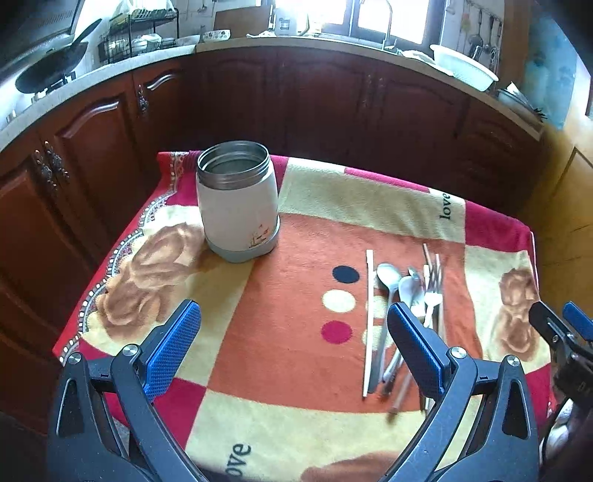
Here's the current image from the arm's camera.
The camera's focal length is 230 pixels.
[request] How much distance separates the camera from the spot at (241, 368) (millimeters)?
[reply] Depth: 208 mm.
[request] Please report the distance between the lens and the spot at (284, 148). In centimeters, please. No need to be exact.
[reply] It's roughly 105 cm from the lens.
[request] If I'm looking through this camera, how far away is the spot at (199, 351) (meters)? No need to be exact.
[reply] I'd estimate 0.21 m.
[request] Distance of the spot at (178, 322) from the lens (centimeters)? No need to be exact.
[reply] Somewhere near 9 cm.
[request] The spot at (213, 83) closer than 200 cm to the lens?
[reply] Yes
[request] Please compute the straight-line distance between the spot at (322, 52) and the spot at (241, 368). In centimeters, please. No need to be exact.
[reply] My estimate is 100 cm.
